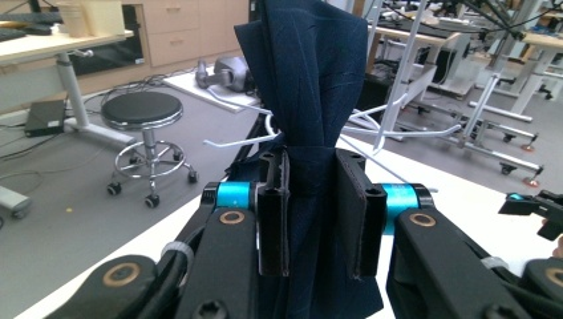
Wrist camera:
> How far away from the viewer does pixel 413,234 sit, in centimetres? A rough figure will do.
Maybe 6 cm.
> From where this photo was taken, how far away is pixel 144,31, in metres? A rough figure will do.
Looks like 2.41 m.
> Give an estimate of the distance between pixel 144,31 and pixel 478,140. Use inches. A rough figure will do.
~107 in
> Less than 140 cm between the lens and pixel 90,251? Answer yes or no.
Yes
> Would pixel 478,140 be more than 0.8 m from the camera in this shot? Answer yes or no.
Yes
